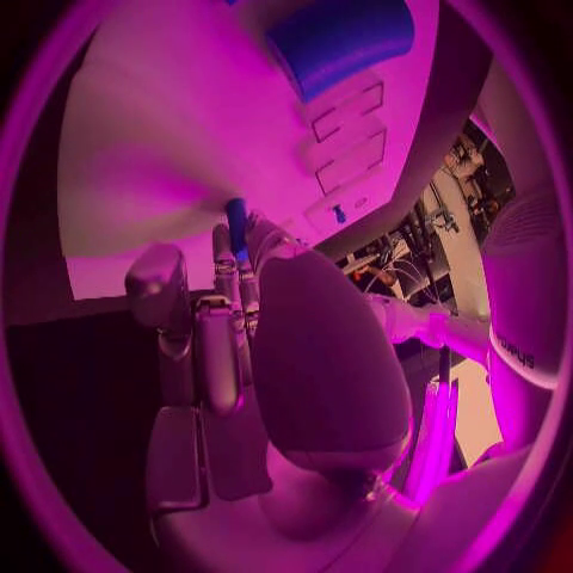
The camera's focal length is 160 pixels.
* **nearer the camera, pixel <412, 178> or pixel <235, 131>:** Pixel <235, 131>.
* **camera proximity pixel <171, 154> vs pixel <390, 129>:** Pixel <171, 154>.
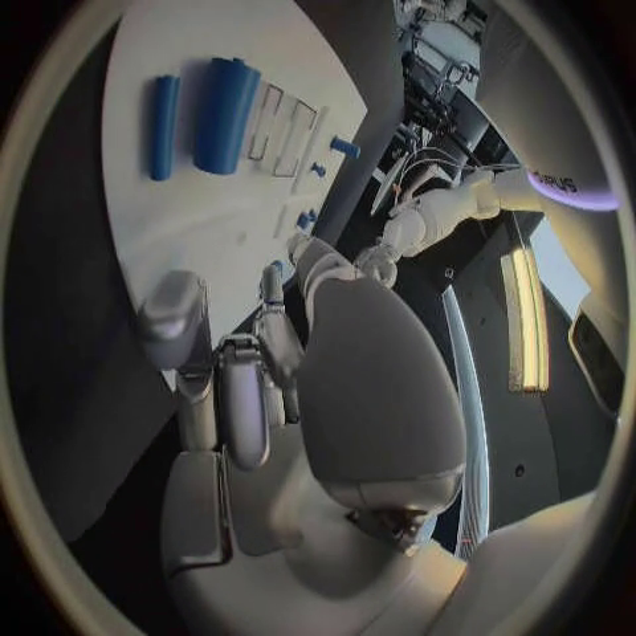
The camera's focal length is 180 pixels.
* **nearer the camera, pixel <461, 310> or pixel <207, 255>:** Pixel <207, 255>.
* **camera proximity pixel <259, 273> vs pixel <251, 224>:** Pixel <251, 224>.
